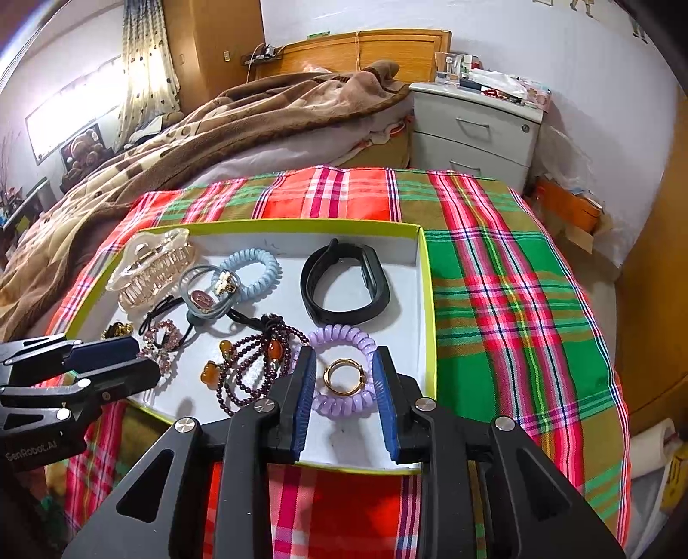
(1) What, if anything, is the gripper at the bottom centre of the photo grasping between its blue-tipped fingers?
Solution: Nothing is grasped
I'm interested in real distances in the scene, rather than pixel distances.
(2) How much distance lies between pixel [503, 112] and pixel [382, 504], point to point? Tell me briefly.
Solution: As the crow flies, pixel [503, 112] to pixel [382, 504] is 31.6 inches.
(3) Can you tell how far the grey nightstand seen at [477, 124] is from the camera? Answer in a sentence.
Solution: Along the camera's viewing axis, the grey nightstand seen at [477, 124] is 21.9 inches out.
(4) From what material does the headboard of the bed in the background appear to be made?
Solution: Wood
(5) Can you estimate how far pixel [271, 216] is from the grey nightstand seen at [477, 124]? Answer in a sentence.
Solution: The estimated distance from pixel [271, 216] to the grey nightstand seen at [477, 124] is 26.0 inches.
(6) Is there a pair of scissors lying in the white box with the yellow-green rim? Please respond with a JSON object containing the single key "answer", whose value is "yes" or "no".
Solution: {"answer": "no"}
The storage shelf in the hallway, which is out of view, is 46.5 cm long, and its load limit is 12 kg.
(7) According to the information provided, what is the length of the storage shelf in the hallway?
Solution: The storage shelf in the hallway is 46.5 cm long.
